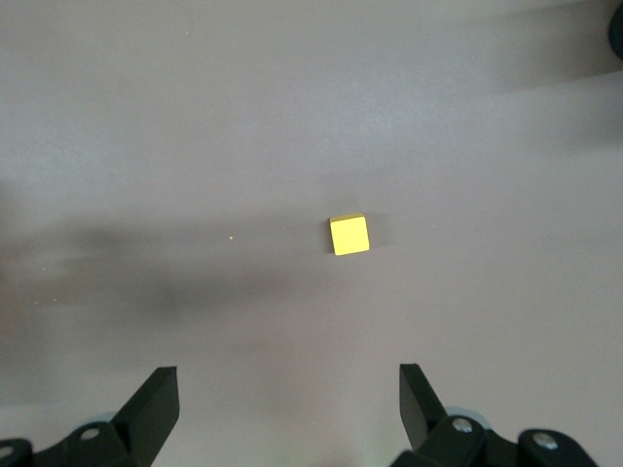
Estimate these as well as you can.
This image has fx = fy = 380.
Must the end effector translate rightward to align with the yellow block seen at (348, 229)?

Yes

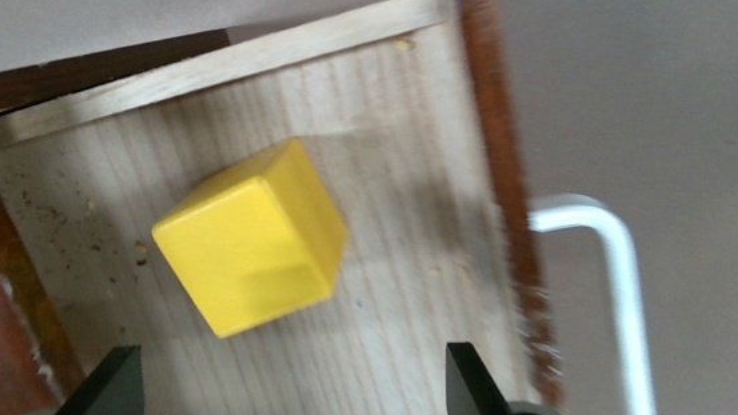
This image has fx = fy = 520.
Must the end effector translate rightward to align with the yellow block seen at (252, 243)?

No

